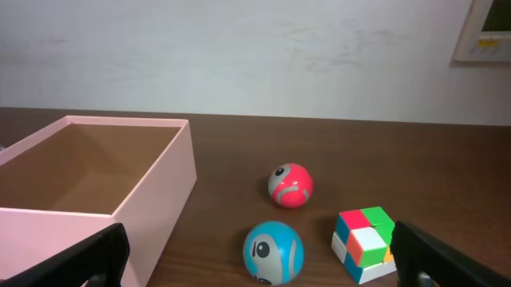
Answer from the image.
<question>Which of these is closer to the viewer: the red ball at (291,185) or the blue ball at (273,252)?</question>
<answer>blue ball</answer>
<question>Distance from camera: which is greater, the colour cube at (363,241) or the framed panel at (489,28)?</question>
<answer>framed panel</answer>
